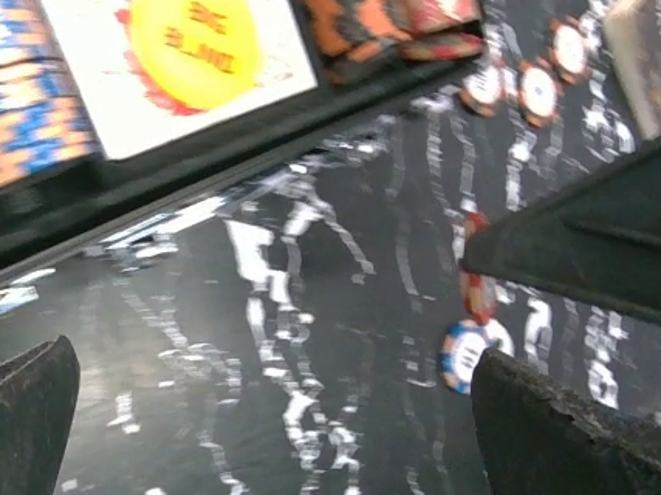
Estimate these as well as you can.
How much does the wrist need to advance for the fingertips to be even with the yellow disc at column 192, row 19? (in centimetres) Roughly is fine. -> About 13 cm, forward only.
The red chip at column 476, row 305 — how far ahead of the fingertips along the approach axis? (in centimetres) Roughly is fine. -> Around 14 cm forward.
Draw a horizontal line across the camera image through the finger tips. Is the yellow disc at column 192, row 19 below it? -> No.
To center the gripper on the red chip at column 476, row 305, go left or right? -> I'm going with right.
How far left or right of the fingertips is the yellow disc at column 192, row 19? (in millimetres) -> Looks like 26 mm to the left.
